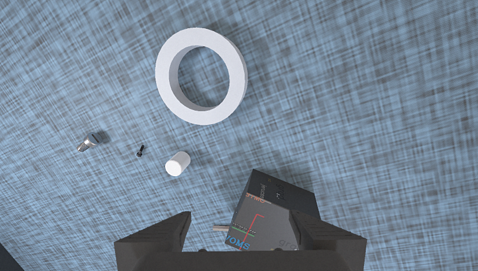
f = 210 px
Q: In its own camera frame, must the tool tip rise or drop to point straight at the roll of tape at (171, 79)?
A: up
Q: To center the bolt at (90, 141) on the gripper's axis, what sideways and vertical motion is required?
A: left: 222 mm, up: 10 mm
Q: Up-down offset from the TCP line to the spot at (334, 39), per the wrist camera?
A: up: 139 mm
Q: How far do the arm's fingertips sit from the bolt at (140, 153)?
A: 239 mm
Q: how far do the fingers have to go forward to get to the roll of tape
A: 140 mm
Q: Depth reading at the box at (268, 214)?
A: 252 mm
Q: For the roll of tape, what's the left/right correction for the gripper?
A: left: 85 mm
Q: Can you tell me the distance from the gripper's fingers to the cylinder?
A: 167 mm
